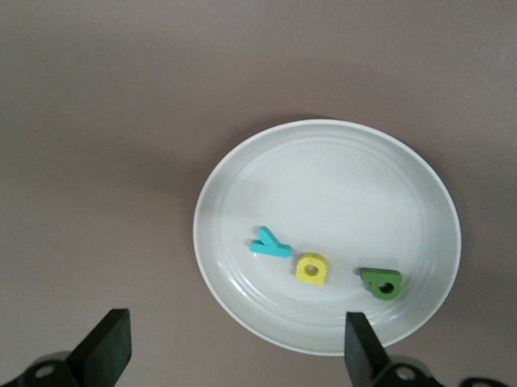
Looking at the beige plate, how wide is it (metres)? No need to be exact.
0.20 m
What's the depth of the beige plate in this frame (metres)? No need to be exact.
0.27 m
